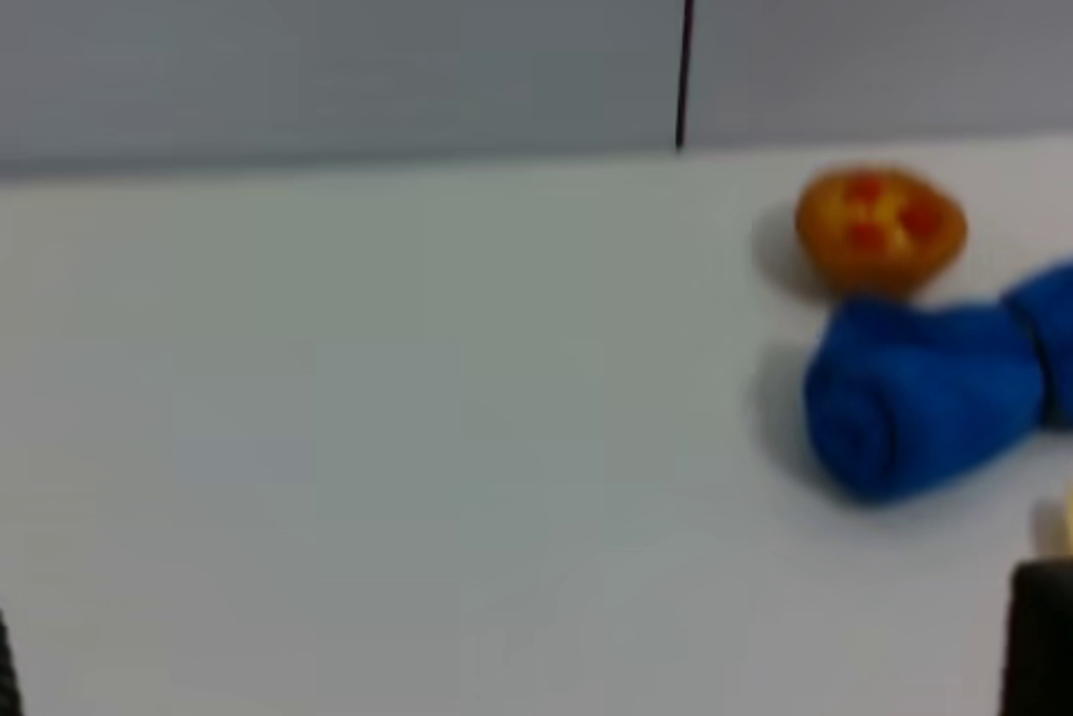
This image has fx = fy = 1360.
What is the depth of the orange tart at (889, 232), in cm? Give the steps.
Physical size ≈ 6.8 cm
Edge pixels: (798, 232), (966, 232)
Apparent size = 966 - 798 = 168 px
Distance from the camera = focal length × physical size / apparent size = 1360 × 6.8 / 168 = 55.0 cm
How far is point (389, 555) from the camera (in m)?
0.506
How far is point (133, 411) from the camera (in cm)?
56.5
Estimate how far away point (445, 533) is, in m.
0.513
